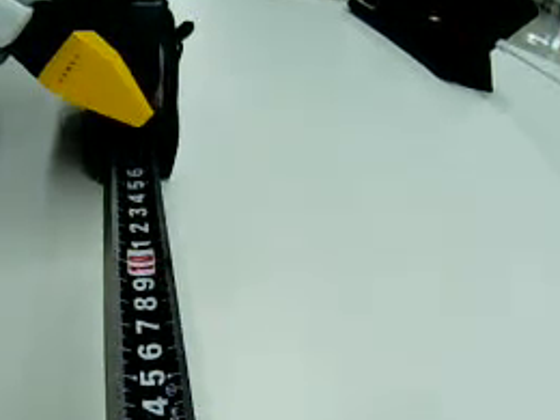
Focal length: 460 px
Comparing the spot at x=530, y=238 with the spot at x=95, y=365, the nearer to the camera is the spot at x=95, y=365.
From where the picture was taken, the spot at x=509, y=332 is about 20.0 cm away.
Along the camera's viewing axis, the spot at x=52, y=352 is 14.2 cm out.
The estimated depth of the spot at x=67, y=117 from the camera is 26.4 cm.
